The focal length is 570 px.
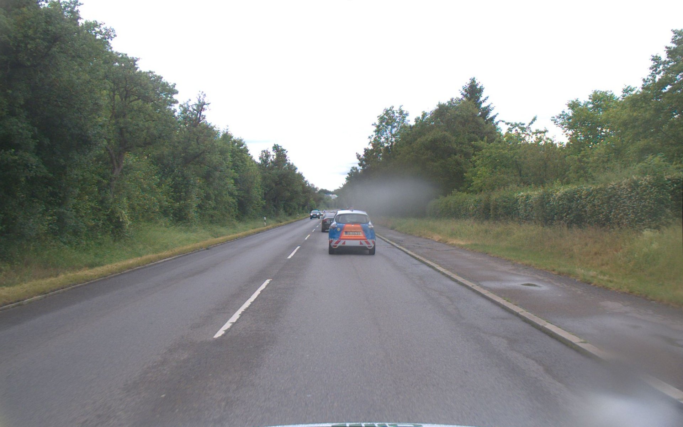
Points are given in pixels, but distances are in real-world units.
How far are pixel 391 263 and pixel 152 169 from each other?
2413cm

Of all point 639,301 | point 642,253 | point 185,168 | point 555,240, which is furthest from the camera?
point 185,168

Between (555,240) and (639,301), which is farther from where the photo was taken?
(555,240)

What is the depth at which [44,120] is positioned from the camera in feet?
53.7

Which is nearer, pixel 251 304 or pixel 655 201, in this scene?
pixel 251 304

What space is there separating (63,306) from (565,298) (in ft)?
28.7

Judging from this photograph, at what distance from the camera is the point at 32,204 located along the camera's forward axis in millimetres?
19317

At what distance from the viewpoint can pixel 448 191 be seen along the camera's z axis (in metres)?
50.6

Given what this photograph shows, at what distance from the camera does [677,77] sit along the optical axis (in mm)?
22168

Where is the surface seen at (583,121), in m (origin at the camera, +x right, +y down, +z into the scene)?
(14.41, -5.13, 34.97)

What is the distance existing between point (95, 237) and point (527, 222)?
705 inches

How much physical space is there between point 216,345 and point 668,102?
21145mm

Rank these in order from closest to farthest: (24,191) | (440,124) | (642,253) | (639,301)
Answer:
(639,301) < (642,253) < (24,191) < (440,124)

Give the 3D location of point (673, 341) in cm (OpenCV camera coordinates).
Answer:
(374, 143, 657)

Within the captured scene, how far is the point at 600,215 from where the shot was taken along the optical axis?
19501 mm

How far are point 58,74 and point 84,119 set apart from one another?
1443 millimetres

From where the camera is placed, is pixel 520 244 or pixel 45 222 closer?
pixel 45 222

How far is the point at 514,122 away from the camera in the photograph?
3755 cm

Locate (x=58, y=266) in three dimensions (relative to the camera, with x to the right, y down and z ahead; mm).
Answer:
(-9231, 1726, 18398)

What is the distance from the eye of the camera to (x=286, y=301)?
31.7 feet

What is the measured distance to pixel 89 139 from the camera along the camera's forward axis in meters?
16.9

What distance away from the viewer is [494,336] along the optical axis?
713 centimetres

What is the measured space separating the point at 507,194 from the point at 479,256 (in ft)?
36.2
